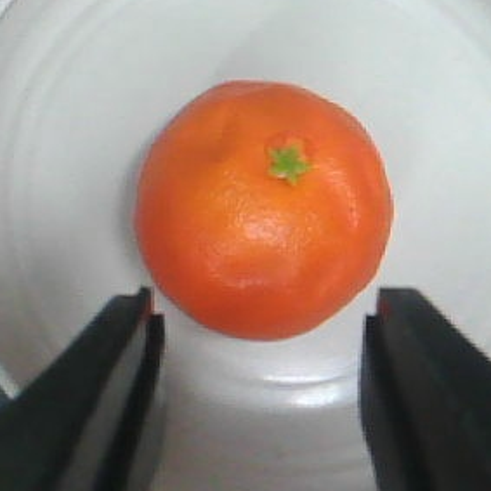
Prompt: For the orange at x=261, y=221, is its width over 41 mm?
Response: Yes.

